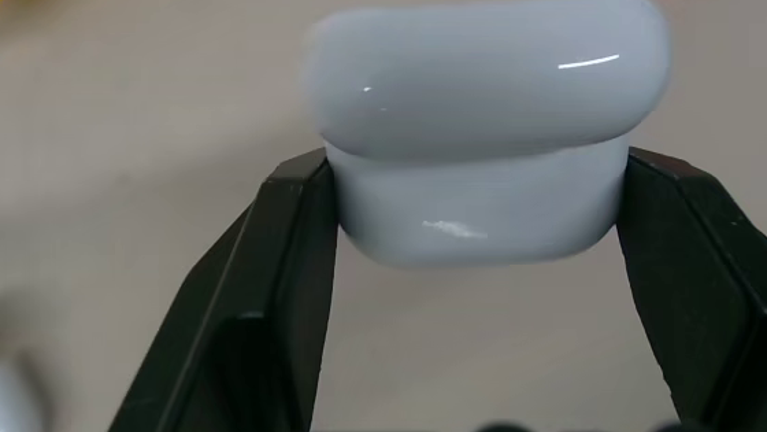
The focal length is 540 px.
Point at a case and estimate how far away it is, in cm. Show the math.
Location: (482, 121)
Opposite edges: (324, 144), (642, 120)
Apparent size = sqrt((642 - 324)**2 + (144 - 120)**2) = 319 px
True size ~ 4.5 cm
Depth = focal length * true size / apparent size = 540 * 4.5 / 319 = 7.6 cm
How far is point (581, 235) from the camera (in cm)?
8.8
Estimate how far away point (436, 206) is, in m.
0.087
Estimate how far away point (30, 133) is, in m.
0.182
